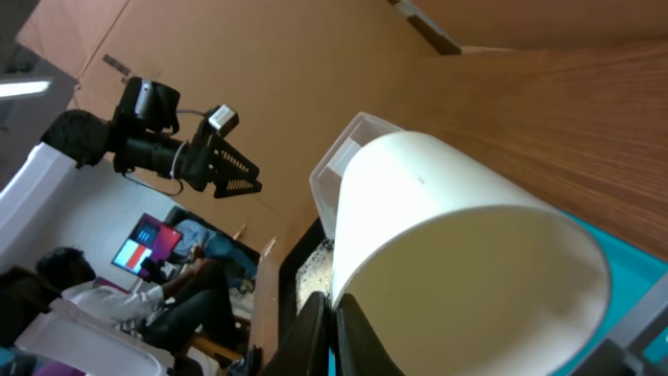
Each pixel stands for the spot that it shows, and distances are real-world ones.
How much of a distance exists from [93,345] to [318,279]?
36.7cm

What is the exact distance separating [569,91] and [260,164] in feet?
2.628

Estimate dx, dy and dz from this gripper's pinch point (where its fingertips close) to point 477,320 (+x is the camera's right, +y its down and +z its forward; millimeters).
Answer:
(60, 19, 42)

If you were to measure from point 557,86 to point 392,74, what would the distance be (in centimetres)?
61.5

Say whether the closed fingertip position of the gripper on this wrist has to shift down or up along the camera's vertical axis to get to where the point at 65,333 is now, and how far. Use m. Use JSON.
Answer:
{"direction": "down", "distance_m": 0.170}

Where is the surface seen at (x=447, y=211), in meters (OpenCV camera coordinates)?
(0.028, 0.006, 0.081)

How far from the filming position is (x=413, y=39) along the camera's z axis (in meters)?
0.967

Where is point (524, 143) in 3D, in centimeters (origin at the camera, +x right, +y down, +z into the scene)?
(24.2, -5.4, 42.2)

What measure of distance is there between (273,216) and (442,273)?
0.962 m

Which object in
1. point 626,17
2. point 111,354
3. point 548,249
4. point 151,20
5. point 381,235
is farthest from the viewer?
point 151,20

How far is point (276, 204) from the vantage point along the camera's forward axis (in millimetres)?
1069

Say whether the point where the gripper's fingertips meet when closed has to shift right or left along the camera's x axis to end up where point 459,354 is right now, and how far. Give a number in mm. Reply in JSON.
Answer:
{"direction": "right", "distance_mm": 51}

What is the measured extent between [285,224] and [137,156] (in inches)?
25.45

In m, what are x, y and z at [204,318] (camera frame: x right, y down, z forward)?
(-0.753, 0.777, 1.994)

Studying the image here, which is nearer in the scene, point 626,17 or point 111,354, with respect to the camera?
point 626,17

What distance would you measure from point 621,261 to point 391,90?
0.833 m

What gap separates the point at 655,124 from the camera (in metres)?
0.302

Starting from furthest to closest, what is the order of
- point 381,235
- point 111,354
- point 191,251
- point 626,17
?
point 191,251
point 111,354
point 626,17
point 381,235

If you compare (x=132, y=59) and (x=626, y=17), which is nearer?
(x=626, y=17)

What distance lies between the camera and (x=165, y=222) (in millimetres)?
3777

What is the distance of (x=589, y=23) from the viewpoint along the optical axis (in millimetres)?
394

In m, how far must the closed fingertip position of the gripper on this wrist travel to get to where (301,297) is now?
0.609

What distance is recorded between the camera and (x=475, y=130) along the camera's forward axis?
52.9 centimetres

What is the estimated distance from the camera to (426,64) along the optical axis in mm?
902

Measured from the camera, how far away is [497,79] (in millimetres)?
560

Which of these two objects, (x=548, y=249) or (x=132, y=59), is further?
(x=132, y=59)

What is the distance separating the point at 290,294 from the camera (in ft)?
2.376
